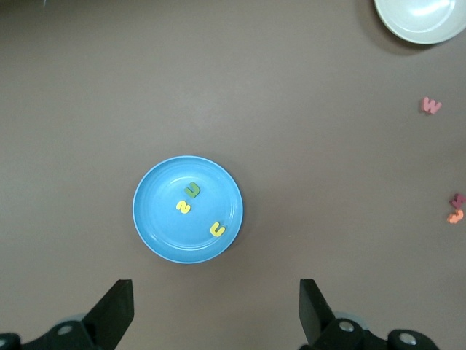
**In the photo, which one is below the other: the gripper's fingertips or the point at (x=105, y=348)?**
The point at (x=105, y=348) appears below the gripper's fingertips in the photo.

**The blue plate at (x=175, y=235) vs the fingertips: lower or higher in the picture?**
The blue plate at (x=175, y=235) is higher in the picture.

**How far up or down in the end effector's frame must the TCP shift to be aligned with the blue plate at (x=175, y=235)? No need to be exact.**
It's 8cm down.

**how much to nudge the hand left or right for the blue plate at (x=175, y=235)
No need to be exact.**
Just about 10cm left.

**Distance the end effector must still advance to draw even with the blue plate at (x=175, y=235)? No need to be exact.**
About 36cm along the axis.

